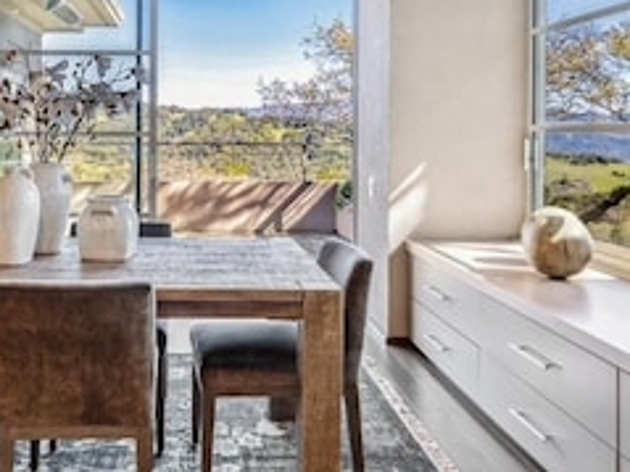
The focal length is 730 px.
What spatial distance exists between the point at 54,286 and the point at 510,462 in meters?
1.91

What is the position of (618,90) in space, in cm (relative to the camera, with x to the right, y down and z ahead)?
(140, -72, 370)

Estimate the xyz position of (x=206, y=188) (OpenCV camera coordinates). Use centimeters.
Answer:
(-81, -36, 522)

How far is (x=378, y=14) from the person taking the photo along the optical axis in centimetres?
448

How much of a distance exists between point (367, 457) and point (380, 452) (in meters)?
0.08

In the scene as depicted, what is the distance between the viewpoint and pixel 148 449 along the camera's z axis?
6.95ft

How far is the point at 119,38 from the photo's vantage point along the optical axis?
477cm

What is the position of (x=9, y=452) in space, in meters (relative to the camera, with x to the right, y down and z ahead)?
(-0.89, 0.62, 2.08)

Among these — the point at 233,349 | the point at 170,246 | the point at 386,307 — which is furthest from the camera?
the point at 386,307

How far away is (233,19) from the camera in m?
4.90

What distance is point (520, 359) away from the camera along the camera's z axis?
3059mm

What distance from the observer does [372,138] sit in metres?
4.69

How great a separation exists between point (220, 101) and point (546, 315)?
9.50 ft

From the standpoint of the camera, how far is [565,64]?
4119mm

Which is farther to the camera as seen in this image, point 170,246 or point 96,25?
point 96,25

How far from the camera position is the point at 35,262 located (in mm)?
2557

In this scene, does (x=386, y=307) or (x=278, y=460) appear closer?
(x=278, y=460)

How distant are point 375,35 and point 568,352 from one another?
8.21 ft

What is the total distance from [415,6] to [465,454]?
2481 millimetres

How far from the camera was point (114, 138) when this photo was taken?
489 centimetres

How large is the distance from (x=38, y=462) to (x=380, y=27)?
3088 millimetres

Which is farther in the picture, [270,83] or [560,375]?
[270,83]

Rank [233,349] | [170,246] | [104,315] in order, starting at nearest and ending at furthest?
[104,315] → [233,349] → [170,246]
